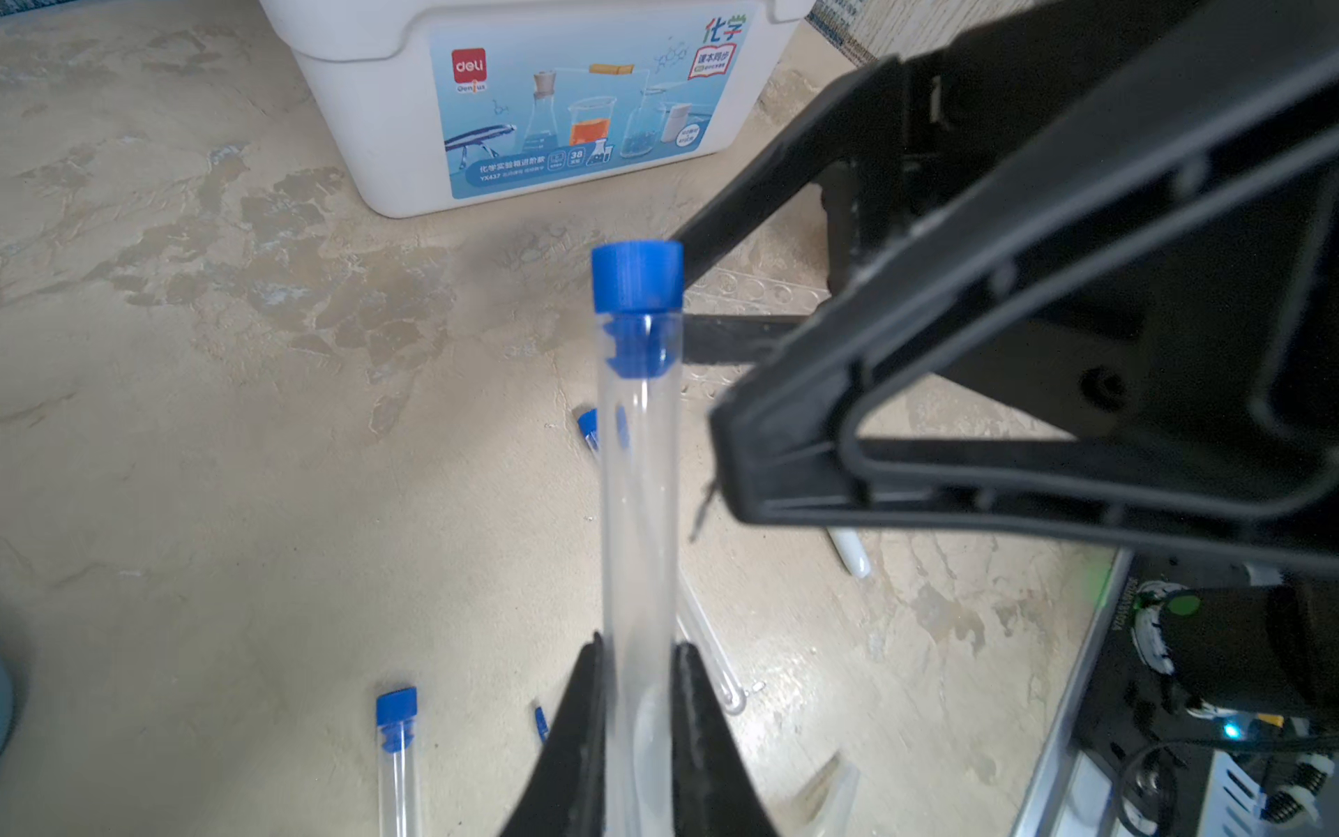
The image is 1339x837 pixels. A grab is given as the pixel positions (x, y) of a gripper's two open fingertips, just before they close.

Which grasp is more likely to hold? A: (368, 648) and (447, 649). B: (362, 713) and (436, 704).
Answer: B

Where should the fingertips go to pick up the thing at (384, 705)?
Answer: [[351, 724], [444, 711]]

